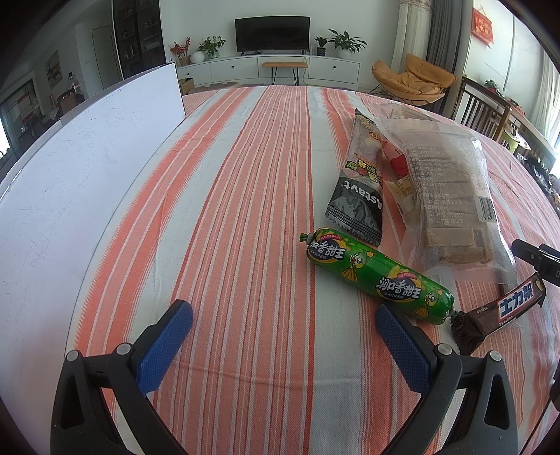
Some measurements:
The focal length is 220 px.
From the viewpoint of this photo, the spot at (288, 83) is 2022mm away.
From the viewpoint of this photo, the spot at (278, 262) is 130mm away.
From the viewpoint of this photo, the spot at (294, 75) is 1929mm away.
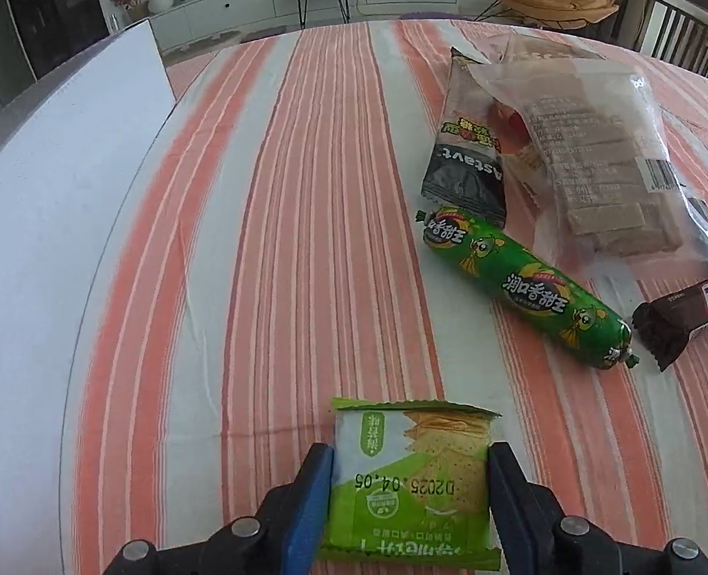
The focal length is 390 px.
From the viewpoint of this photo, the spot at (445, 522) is 86mm away.
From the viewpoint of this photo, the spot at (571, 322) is 123mm away.
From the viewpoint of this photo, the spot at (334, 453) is 109mm away.
